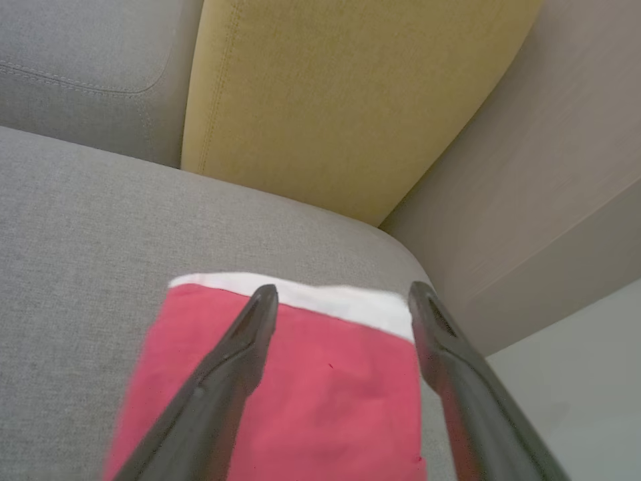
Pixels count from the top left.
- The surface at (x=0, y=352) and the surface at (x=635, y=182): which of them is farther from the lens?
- the surface at (x=635, y=182)
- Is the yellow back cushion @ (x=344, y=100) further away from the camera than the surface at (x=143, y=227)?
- yes
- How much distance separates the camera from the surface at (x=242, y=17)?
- ~311 millimetres
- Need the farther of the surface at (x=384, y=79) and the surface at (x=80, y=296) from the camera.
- the surface at (x=384, y=79)
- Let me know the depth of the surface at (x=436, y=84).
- ~350 millimetres
